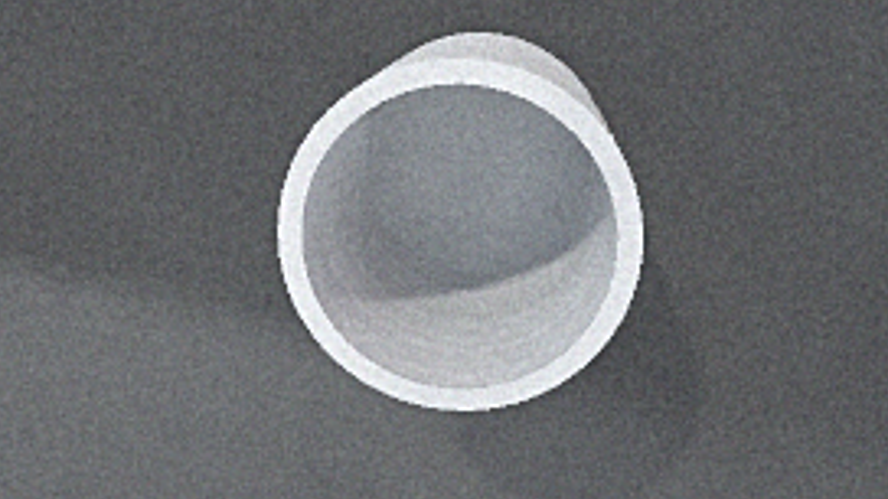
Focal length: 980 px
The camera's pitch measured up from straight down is 17 deg.
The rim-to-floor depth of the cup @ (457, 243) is 3.2 inches.
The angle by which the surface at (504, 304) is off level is 90 deg.
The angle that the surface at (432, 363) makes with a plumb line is 0 deg.
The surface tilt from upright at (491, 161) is 90 deg.
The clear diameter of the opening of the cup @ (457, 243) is 2.5 inches.
